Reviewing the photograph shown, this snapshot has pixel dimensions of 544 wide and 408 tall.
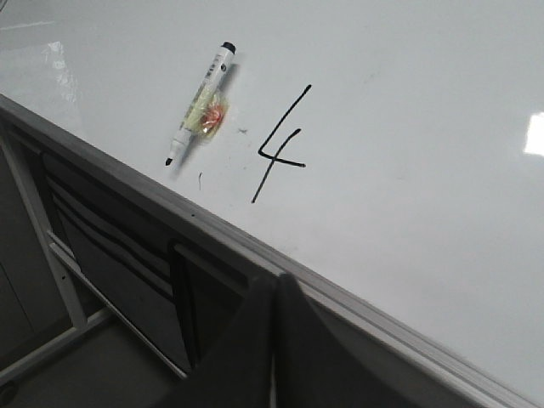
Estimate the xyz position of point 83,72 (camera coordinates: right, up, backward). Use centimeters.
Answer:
(-25.4, 16.2, -55.6)

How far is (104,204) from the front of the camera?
0.613 m

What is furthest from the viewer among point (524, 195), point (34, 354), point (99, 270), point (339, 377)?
point (34, 354)

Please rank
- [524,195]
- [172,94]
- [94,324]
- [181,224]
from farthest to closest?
[94,324]
[172,94]
[181,224]
[524,195]

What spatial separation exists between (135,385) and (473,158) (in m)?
1.167

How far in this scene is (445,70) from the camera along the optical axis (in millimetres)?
301

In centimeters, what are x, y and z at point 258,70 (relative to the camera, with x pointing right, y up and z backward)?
(-1.6, 11.8, -39.4)

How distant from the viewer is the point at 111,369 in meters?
1.208

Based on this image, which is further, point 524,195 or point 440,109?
point 440,109

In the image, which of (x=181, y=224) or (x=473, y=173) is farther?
(x=181, y=224)

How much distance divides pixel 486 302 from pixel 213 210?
0.221 m

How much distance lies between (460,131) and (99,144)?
0.386 meters

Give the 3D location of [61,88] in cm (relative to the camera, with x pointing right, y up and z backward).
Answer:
(-29.1, 14.5, -57.2)

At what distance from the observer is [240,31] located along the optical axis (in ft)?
1.384

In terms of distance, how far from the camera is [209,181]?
38.1 centimetres

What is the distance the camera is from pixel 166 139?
16.90 inches

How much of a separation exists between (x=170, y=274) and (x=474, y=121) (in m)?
0.417

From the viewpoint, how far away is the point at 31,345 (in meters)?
1.195

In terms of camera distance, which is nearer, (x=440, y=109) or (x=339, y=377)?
(x=339, y=377)

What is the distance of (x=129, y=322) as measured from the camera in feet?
2.713

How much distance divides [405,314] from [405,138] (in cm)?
12.1

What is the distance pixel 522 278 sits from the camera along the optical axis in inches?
9.71

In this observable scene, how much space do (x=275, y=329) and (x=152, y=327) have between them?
0.709 m
